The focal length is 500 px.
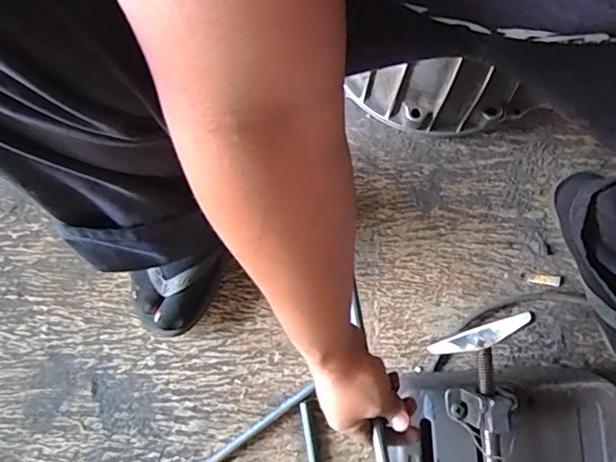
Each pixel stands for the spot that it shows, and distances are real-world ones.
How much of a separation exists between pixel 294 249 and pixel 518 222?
0.437 m

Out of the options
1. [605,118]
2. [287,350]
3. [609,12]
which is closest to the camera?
[609,12]

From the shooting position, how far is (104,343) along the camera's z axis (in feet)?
2.075

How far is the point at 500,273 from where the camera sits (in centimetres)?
63.2

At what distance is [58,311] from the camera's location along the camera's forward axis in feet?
2.093

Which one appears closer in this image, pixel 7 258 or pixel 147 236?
pixel 147 236

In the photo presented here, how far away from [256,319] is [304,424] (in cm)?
13.8

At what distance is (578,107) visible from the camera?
0.391 meters

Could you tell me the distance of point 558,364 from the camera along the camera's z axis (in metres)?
0.613

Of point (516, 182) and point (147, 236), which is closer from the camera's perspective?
point (147, 236)

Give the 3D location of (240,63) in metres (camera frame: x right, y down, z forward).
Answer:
(-0.028, -0.071, 0.213)

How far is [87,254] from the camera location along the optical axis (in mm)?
467

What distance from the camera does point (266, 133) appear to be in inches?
9.82

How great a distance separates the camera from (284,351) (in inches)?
24.65

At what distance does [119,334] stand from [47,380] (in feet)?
0.326

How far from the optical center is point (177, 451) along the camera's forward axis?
610mm

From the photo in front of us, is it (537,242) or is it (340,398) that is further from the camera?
(537,242)

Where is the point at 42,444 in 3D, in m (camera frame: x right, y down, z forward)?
(-0.317, 0.255, 0.615)

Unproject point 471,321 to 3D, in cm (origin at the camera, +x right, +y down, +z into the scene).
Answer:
(20.5, 11.3, 62.4)

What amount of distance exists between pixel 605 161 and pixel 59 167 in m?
0.637

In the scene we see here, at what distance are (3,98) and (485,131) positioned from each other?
56.4 centimetres

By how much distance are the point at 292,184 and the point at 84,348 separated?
47.9cm

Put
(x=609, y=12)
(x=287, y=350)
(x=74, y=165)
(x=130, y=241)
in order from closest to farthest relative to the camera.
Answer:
1. (x=609, y=12)
2. (x=74, y=165)
3. (x=130, y=241)
4. (x=287, y=350)
